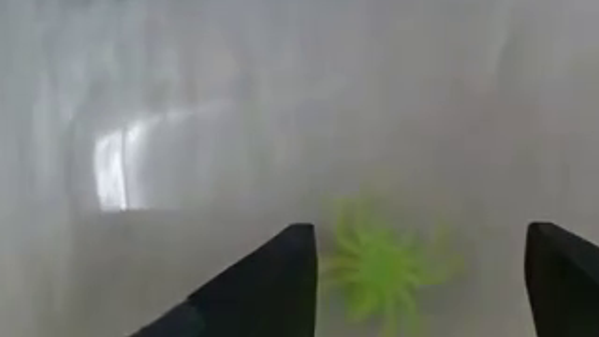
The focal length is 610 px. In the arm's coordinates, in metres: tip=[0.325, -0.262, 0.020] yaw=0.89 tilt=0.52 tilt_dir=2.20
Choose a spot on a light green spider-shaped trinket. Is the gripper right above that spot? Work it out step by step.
Light green spider-shaped trinket: pixel (379, 276)
Spot straight below the gripper: (412, 252)
Gap right in the picture ≈ -0.007 m
Gap up in the picture ≈ -0.004 m
Picture right, in the arm's axes = (cos(yaw), sin(yaw)) = (cos(0.89), sin(0.89)) = (0.629, 0.777)
Picture up, in the arm's axes = (-sin(yaw), cos(yaw)) = (-0.777, 0.629)
Move = gap right × picture right + gap up × picture up = -0.007 × (0.629, 0.777) + (-0.004) × (-0.777, 0.629) = (-0.001, -0.008) m
New position = tip + move = (0.325, -0.262) + (-0.001, -0.008) = (0.324, -0.270) m
Length of the move = √((-0.001)² + (-0.008)²) = 0.008 m
Lined up (within 0.02 m)? 0.008 < 0.02, so yes
